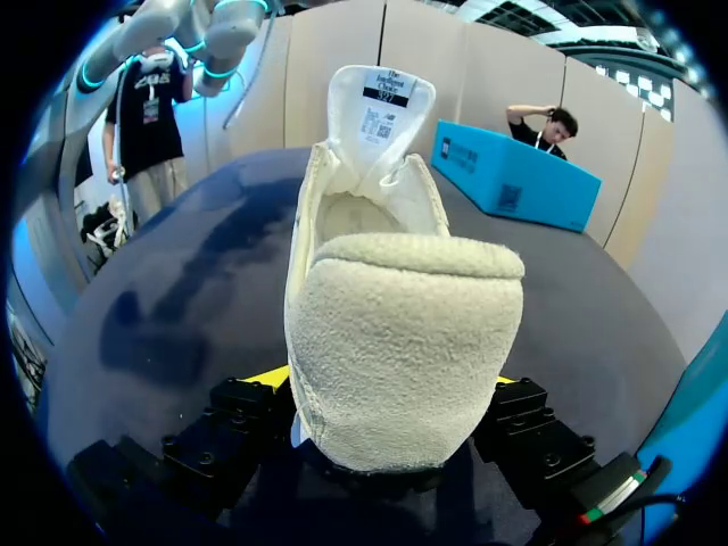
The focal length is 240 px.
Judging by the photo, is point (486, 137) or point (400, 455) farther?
point (486, 137)

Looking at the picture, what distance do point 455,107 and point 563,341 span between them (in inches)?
71.47

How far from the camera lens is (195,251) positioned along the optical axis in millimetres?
226

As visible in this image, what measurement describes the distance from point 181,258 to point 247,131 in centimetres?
186.2

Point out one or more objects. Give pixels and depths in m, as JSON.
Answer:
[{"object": "tongue", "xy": [381, 108], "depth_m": 0.134}]

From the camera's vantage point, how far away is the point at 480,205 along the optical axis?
0.387 metres

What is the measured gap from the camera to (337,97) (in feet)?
0.422

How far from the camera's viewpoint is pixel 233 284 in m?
0.191

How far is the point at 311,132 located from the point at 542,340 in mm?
1870

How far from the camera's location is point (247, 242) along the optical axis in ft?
0.803

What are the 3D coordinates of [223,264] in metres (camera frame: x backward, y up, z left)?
(-0.212, 0.016, 0.163)

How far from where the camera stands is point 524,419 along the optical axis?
60mm

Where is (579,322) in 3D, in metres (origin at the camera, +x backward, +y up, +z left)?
(-0.189, -0.046, -0.215)

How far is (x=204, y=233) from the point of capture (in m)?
0.257

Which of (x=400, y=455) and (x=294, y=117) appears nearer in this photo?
(x=400, y=455)

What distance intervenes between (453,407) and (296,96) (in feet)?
6.624

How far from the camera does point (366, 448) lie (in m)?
0.062

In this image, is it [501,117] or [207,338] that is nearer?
[207,338]
